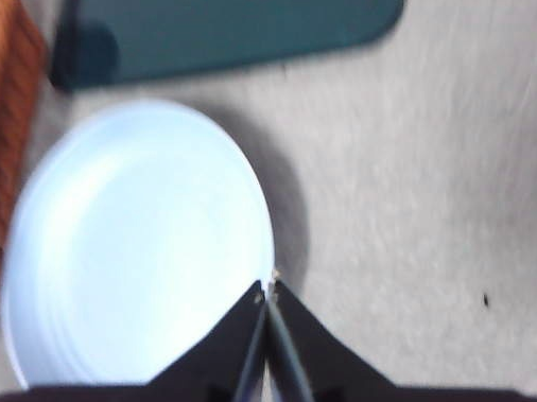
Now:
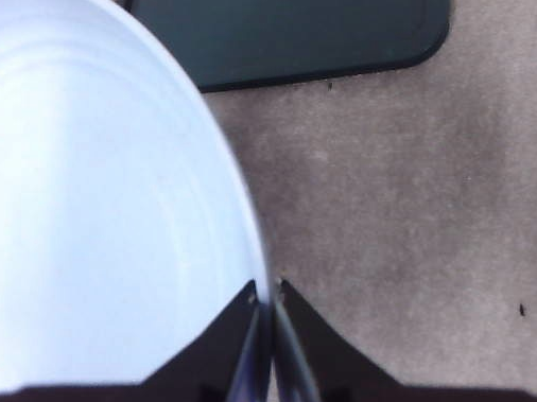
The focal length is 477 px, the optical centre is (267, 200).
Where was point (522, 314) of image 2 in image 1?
[487, 305]
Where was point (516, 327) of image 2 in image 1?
[481, 318]
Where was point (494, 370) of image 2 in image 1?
[459, 364]
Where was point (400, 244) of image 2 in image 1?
[361, 236]
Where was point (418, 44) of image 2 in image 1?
[373, 23]
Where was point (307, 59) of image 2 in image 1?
[260, 45]
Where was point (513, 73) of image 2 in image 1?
[471, 51]
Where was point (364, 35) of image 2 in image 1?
[318, 16]
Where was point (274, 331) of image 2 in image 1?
on the gripper
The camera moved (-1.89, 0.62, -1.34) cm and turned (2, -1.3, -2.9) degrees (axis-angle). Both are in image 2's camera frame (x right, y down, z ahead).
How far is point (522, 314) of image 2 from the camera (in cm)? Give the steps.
In image 1: (487, 305)
Lens distortion: small
Corrected for the turn = (487, 305) rotated by (-2, 1.3, 2.9) degrees = (496, 335)
Parallax in x = 496 − 522 = -26 px
Pixels from centre = 496 − 267 = 229 px
Depth = (focal length × move right − pixels from centre × move ahead) / parallax = (477 × (-1.89) − 229 × (-1.34)) / (-26) = (-901.53 − (-306.86)) / (-26) = -594.67 / (-26) = 22.9 cm
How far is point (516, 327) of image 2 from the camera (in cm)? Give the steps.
In image 1: (481, 318)
Lens distortion: small
Corrected for the turn = (481, 318) rotated by (-2, 1.3, 2.9) degrees = (489, 348)
Parallax in x = 489 − 516 = -27 px
Pixels from centre = 489 − 267 = 222 px
Depth = (focal length × move right − pixels from centre × move ahead) / parallax = (477 × (-1.89) − 222 × (-1.34)) / (-27) = (-901.53 − (-297.48)) / (-27) = -604.05 / (-27) = 22.4 cm
